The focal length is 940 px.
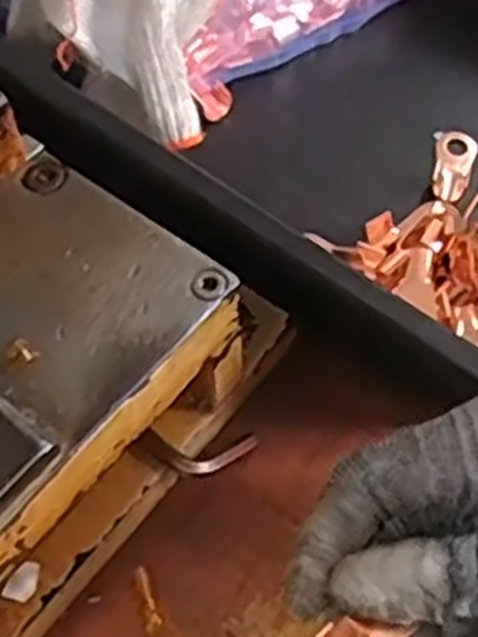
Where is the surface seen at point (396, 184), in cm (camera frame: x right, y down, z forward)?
(7.1, -6.0, 41.5)

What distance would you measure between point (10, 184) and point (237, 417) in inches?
4.69

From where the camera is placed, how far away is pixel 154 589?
33.1 cm

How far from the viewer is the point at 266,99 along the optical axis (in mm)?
440

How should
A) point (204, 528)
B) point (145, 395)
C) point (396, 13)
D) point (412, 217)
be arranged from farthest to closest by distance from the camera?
point (396, 13)
point (412, 217)
point (204, 528)
point (145, 395)

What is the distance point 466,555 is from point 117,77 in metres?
0.24

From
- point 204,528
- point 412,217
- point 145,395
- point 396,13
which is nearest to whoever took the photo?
point 145,395

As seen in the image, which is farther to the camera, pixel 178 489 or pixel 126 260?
pixel 178 489

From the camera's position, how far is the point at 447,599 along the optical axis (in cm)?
25.6

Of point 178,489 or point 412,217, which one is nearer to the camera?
point 178,489

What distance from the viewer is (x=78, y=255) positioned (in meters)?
0.30

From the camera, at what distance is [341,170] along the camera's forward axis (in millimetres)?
422

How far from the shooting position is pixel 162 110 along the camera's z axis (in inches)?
14.97

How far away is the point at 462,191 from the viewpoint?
0.41 m

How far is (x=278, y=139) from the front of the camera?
1.408 ft

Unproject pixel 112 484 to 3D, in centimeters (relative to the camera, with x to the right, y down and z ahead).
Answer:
(-4.3, 5.7, 33.8)

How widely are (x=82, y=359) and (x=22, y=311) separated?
2.6 centimetres

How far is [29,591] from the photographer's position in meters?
0.32

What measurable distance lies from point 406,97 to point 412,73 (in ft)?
0.07

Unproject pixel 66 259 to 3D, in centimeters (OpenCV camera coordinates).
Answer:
(-5.4, -1.9, 30.2)

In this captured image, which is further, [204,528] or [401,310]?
[204,528]

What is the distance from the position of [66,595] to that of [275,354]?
112 mm

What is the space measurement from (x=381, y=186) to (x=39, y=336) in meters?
0.19
